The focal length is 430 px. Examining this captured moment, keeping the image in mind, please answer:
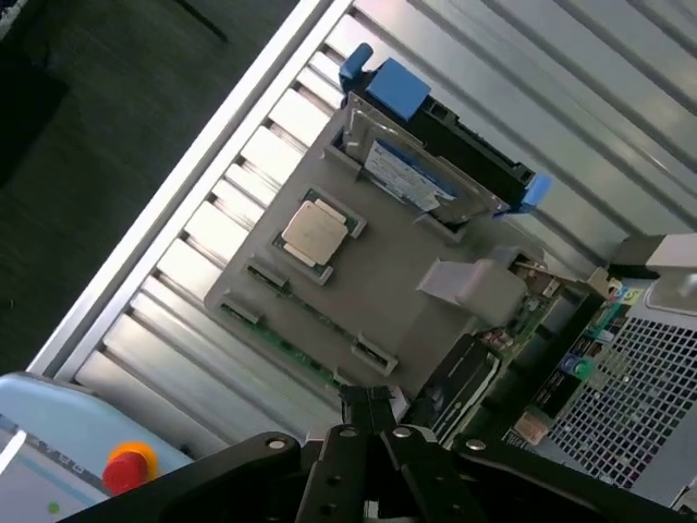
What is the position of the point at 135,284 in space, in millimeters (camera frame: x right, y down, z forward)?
(-181, 16, 364)

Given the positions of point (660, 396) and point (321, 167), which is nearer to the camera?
point (660, 396)

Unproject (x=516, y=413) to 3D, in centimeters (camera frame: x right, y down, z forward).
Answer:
(14.3, 12.5, 36.1)

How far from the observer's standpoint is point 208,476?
0.09 metres

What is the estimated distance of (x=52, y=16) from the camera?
1.18 m

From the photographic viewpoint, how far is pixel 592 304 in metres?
0.36

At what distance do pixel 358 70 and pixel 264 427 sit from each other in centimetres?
29.7

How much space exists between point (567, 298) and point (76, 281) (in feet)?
4.09

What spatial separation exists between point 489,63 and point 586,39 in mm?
89

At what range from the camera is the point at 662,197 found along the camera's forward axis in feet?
1.24

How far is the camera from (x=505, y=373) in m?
0.38

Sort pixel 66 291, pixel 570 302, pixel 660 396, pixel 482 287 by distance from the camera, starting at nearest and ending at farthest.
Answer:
1. pixel 482 287
2. pixel 660 396
3. pixel 570 302
4. pixel 66 291

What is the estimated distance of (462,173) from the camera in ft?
0.71

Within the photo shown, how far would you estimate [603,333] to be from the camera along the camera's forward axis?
1.102 ft

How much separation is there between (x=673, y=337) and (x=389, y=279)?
201 millimetres

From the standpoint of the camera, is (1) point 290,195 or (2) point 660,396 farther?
(1) point 290,195

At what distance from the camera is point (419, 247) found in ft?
1.20

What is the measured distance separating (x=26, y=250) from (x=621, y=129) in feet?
4.59

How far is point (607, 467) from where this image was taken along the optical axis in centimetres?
25.8

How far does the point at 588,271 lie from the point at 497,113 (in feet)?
0.53

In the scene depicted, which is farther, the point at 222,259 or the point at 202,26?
the point at 202,26

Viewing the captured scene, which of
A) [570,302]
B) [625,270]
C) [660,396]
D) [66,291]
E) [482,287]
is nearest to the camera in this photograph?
[482,287]

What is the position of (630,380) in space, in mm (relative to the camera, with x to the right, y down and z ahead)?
(192, 78, 288)
